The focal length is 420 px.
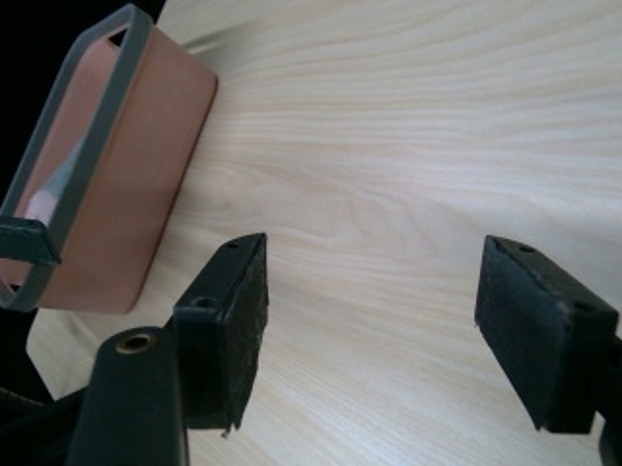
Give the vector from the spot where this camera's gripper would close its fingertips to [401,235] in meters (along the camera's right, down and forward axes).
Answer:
(0.032, -0.005, 0.102)

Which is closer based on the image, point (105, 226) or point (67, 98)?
point (105, 226)

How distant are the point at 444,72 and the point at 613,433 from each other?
0.203m

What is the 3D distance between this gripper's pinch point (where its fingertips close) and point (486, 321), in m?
0.034

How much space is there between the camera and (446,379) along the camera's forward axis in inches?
6.93

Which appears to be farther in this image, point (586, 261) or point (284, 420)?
point (284, 420)

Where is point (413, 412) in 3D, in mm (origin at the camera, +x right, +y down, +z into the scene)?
(44, 78, 181)

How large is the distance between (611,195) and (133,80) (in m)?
0.338

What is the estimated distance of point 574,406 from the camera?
69 millimetres

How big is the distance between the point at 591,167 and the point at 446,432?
121 millimetres

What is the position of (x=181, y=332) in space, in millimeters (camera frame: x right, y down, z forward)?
(-21, 16, 70)

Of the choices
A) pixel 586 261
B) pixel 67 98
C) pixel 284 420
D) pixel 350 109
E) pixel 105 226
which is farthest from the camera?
pixel 67 98

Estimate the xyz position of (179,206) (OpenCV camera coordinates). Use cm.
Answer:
(-11.8, -2.4, 38.7)

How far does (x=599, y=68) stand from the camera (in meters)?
0.169

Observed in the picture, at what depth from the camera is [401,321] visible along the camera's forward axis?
0.652ft

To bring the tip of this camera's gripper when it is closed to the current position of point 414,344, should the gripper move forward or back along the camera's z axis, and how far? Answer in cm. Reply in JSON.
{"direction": "forward", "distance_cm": 7.9}

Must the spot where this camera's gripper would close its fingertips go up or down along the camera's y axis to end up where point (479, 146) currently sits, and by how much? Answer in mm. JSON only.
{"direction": "up", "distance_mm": 48}

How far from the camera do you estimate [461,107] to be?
211mm

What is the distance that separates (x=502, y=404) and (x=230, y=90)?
1.105ft

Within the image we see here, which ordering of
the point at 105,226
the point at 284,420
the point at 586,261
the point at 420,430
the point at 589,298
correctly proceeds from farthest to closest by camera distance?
1. the point at 105,226
2. the point at 284,420
3. the point at 420,430
4. the point at 586,261
5. the point at 589,298

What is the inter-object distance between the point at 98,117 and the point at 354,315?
0.836ft

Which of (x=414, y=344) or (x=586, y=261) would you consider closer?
(x=586, y=261)

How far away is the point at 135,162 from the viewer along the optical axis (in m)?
0.359

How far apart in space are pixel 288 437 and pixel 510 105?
201mm

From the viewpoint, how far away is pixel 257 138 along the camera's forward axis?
0.334m

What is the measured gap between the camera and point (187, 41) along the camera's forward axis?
1.638 ft

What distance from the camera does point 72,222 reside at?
330 mm
